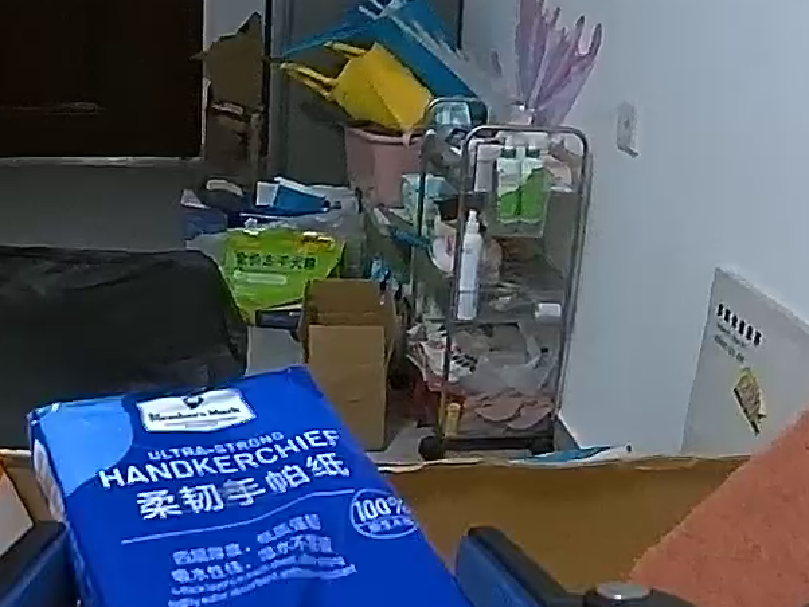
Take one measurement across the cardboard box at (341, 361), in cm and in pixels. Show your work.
Real size ≈ 16.3 cm
Endpoints: (306, 358), (387, 366)
Apparent size = √((387 - 306)² + (366 - 358)²) = 81 px
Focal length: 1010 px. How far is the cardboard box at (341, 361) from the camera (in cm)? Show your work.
Depth = focal length · real size / apparent size = 1010 · 16.3 / 81 = 203.2 cm
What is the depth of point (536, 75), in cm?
210.8
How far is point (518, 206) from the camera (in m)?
1.75
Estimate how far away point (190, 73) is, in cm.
450.4
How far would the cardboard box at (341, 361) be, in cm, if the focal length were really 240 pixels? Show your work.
Depth = focal length · real size / apparent size = 240 · 16.3 / 81 = 48.3 cm
